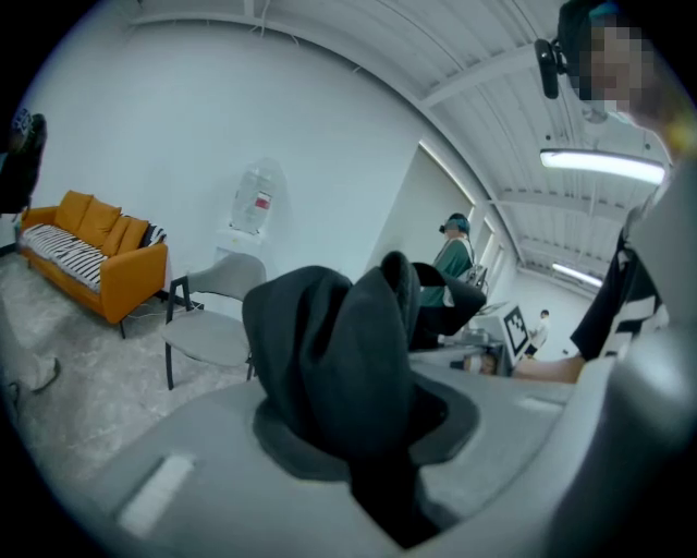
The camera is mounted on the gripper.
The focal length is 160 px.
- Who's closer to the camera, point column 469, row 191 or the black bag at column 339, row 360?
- The black bag at column 339, row 360, I think.
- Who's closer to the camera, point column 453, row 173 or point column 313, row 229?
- Point column 313, row 229, I think.
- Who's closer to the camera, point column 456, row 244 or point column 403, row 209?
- Point column 456, row 244, I think.
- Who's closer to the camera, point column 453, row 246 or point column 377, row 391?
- Point column 377, row 391, I think.
